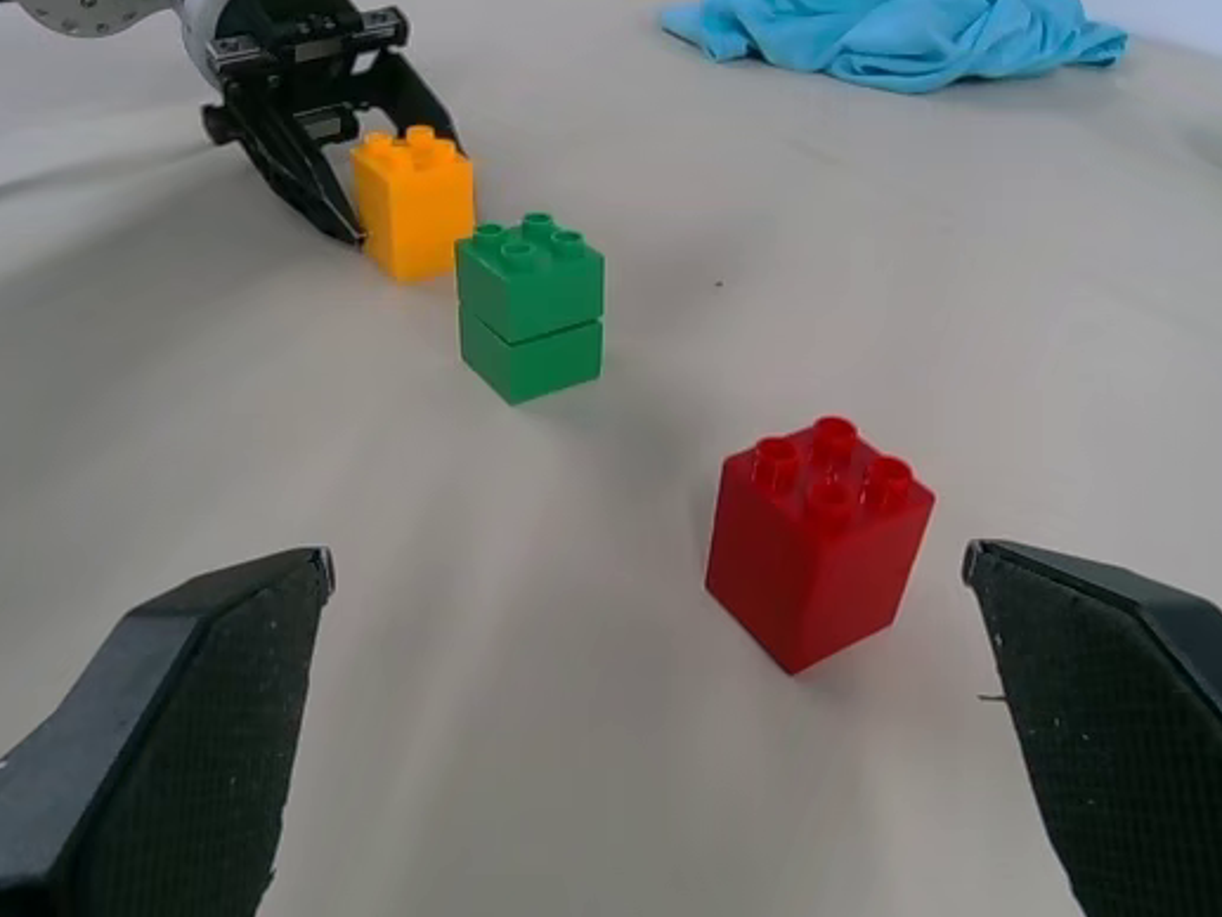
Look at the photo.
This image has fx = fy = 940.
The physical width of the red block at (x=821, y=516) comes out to 0.047 meters.
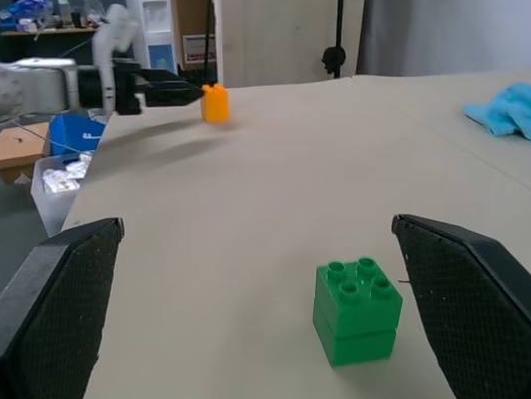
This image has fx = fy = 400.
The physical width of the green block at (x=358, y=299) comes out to 0.042 meters.
